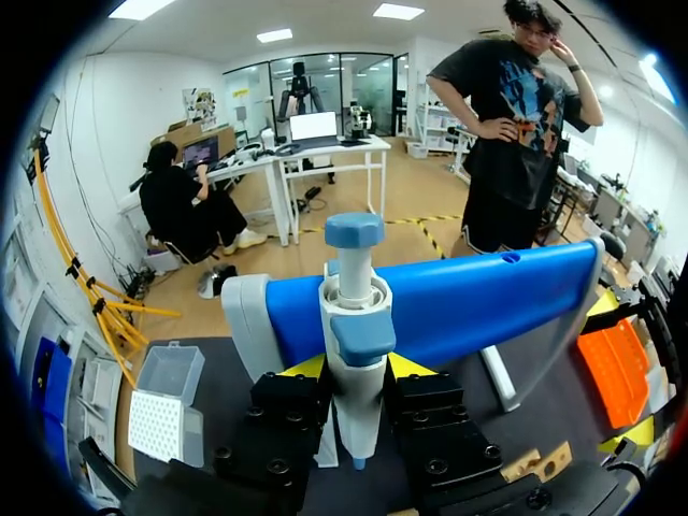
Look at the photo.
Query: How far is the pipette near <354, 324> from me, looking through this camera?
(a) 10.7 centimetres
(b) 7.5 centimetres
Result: (b)
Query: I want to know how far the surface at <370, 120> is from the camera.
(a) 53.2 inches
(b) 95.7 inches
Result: (a)
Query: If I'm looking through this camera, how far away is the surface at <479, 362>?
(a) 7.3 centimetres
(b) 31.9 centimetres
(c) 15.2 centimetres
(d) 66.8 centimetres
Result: (b)
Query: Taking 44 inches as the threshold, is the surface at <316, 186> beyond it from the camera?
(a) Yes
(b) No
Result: (a)
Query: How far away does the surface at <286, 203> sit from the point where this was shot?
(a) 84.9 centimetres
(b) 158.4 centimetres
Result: (b)
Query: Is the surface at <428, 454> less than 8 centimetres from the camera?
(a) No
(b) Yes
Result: (b)
